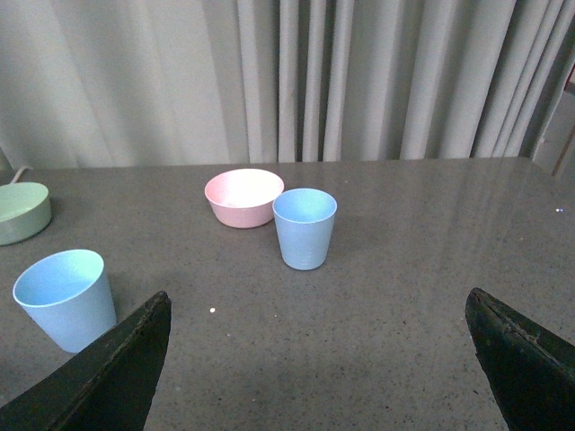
Prompt: Please compare pixel (110, 272) and pixel (378, 213) and say which is nearer to the camera.
Response: Pixel (110, 272).

Prompt: If I'm looking through this camera, how far away is pixel (129, 130)? (Unit: m)
Response: 0.694m.

Prompt: camera to pixel (282, 264) distance pls
(Unit: m)
Response: 0.461m.

Prompt: Checking: how far is pixel (267, 338) from my camera right now? (Unit: m)
Response: 0.365m.

Prompt: Where along the depth axis is pixel (51, 283), counting from the camera? (Unit: m)
Response: 0.359m.

